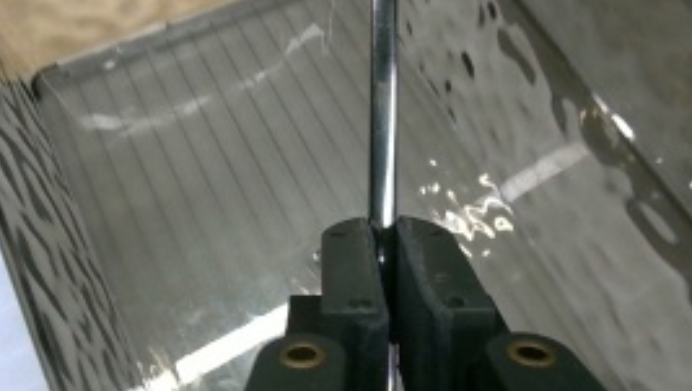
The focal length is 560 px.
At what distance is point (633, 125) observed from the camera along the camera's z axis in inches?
8.21

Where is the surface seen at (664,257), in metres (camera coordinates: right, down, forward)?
(0.087, 0.017, 0.153)

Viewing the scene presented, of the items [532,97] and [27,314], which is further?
[532,97]

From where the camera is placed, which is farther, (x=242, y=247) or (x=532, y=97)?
(x=242, y=247)

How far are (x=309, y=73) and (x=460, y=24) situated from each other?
0.070m

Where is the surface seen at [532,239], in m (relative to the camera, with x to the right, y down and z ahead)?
(0.070, 0.017, 0.211)

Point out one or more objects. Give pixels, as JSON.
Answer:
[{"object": "metal rod", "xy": [384, 71]}]

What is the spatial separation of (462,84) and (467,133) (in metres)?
0.020

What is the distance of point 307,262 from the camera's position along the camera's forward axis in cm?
20.7

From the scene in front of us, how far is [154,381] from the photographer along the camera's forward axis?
187 millimetres

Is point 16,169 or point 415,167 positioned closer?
point 16,169

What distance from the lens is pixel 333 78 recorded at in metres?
0.240

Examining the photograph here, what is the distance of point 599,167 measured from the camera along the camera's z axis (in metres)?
0.162

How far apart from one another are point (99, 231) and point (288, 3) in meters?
0.129

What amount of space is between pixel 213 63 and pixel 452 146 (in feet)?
0.348

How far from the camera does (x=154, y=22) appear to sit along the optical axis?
24.4cm

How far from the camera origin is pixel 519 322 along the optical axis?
202 mm

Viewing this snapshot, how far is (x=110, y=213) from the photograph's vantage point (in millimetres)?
211
